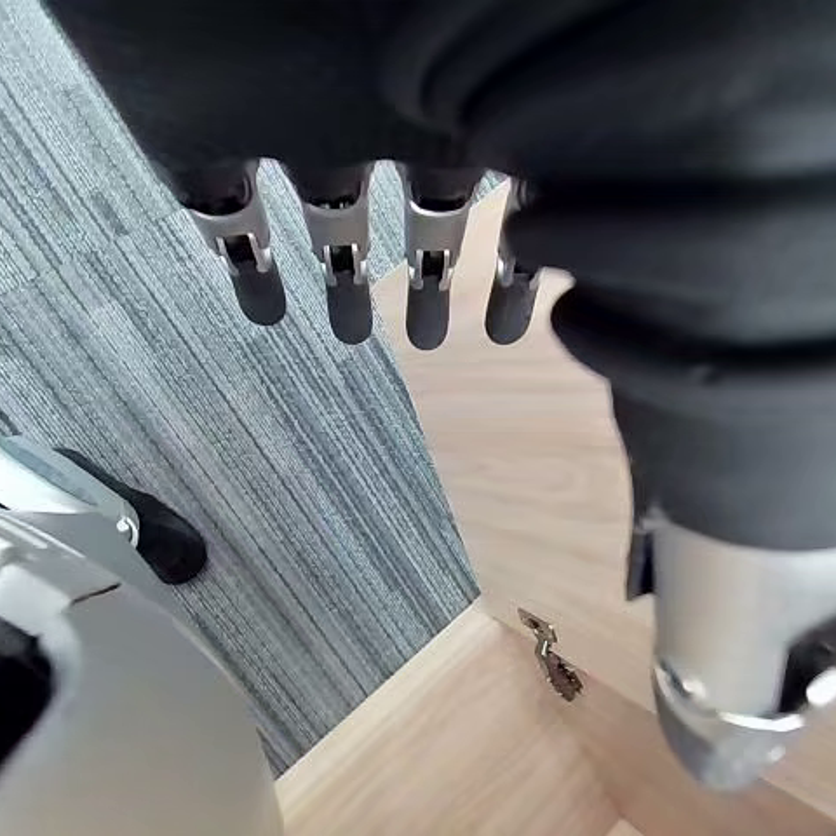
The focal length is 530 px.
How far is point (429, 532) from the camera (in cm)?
68.8
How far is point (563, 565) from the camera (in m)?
0.46
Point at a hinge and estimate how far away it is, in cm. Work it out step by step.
Location: (559, 671)
Edges: (528, 611), (574, 699)
Size in the image = sqrt((574 - 528)**2 + (699 - 611)**2) = 99 px
Physical size ~ 10.6 cm
Depth = focal length * physical size / size in the image = 530 * 10.6 / 99 = 56.7 cm
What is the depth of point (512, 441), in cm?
45.0
